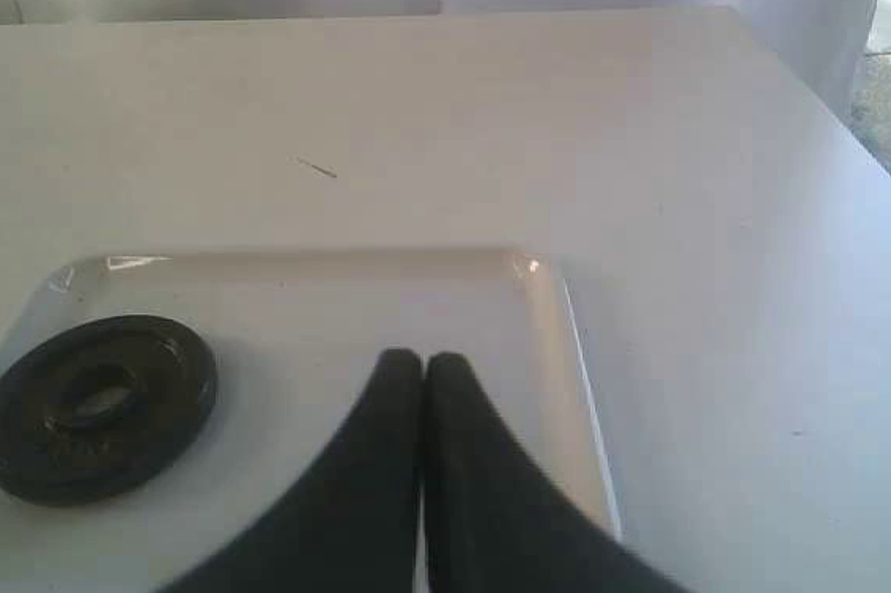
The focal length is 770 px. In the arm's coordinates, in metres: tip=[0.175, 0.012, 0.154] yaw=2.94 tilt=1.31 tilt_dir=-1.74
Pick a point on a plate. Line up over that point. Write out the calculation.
Plate: pixel (95, 403)
Going straight down, the gripper lands: below the image
Gap right in the image ≈ -0.148 m
Gap up in the image ≈ 0.135 m
Image right, in the arm's axes = (cos(yaw), sin(yaw)) = (cos(2.94), sin(2.94)) = (-0.980, 0.200)
Image up, in the arm's axes = (-sin(yaw), cos(yaw)) = (-0.200, -0.980)
Move = gap right * image right + gap up * image up = -0.148 * (-0.980, 0.200) + 0.135 * (-0.200, -0.980) = (0.118, -0.162) m
Goal = tip + move = (0.175, 0.012) + (0.118, -0.162) = (0.293, -0.150) m
Distance to move = sqrt(0.118^2 + (-0.162)^2) = 0.200 m
Lined up to begin with (within 0.02 m)? 0.200 >= 0.02, so no
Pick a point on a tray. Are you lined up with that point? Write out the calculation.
Tray: pixel (551, 324)
Going straight down, the gripper lands: below the image
Gap right in the image ≈ 0.046 m
Gap up in the image ≈ 0.173 m
Image right, in the arm's axes = (cos(yaw), sin(yaw)) = (cos(2.94), sin(2.94)) = (-0.980, 0.200)
Image up, in the arm's axes = (-sin(yaw), cos(yaw)) = (-0.200, -0.980)
Move = gap right * image right + gap up * image up = 0.046 * (-0.980, 0.200) + 0.173 * (-0.200, -0.980) = (-0.080, -0.160) m
Goal = tip + move = (0.175, 0.012) + (-0.080, -0.160) = (0.095, -0.148) m
Distance to move = sqrt((-0.080)^2 + (-0.160)^2) = 0.179 m
Lined up (within 0.02 m)? 0.179 >= 0.02, so no
